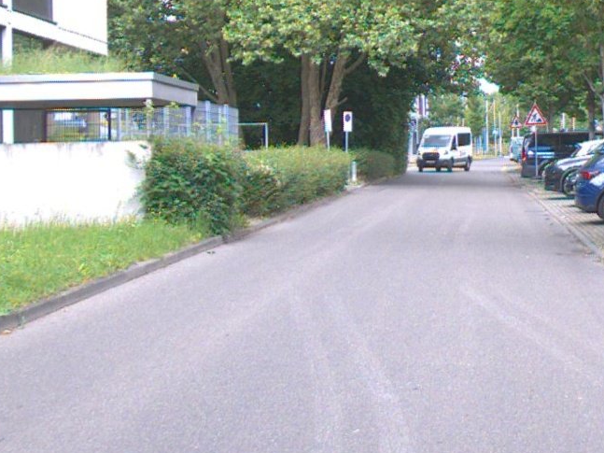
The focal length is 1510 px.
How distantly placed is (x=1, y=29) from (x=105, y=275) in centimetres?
1509

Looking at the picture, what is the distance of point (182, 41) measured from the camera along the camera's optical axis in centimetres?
5999

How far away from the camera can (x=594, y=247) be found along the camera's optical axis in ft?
74.5

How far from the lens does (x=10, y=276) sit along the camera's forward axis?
14290 millimetres

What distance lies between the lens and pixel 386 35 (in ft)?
174

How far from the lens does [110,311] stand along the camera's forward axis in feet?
47.6

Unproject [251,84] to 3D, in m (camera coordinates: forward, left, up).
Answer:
(66.08, 2.15, 5.90)

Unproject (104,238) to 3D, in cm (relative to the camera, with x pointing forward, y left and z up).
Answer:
(1905, 241, -13)

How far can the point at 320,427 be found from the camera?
8535 mm

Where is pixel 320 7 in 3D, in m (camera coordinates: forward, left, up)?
(52.84, -0.64, 7.30)

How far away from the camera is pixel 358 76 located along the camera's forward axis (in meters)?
65.7

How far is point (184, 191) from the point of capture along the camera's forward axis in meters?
23.3

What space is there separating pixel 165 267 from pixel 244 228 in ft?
22.7

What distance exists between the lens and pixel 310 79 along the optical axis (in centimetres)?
6077

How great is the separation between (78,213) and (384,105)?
148 ft
